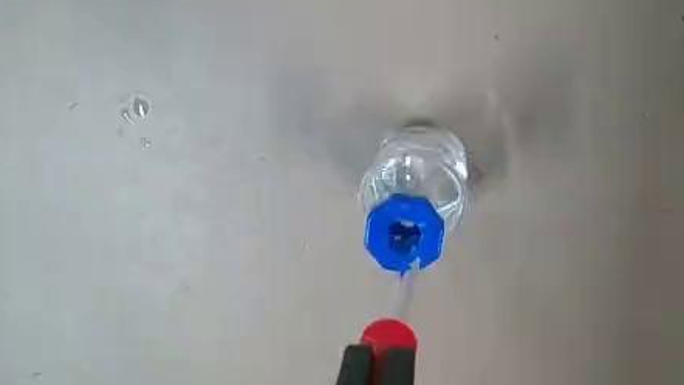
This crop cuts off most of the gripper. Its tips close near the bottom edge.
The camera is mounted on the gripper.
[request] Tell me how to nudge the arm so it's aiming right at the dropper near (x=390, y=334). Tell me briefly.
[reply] Approximately 0.1in right and 0.4in up.
